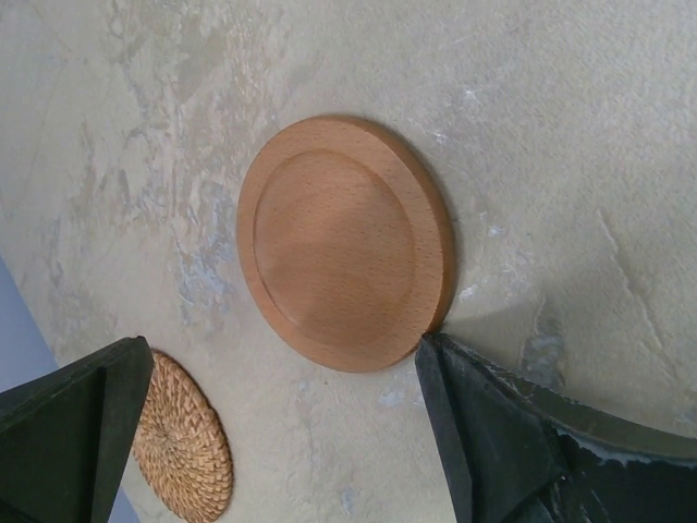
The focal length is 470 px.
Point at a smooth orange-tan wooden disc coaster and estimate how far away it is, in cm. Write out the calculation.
Location: (343, 223)
Edges: (287, 127), (402, 357)
Apparent span = √((402 - 287)² + (357 - 127)²) = 257 px
True span ≈ 8.8 cm
Depth = focal length · true span / apparent span = 470 · 8.8 / 257 = 16.1 cm
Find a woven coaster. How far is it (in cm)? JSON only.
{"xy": [180, 440], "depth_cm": 26.3}
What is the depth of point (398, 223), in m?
0.144
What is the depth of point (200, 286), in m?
0.228
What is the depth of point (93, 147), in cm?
26.3
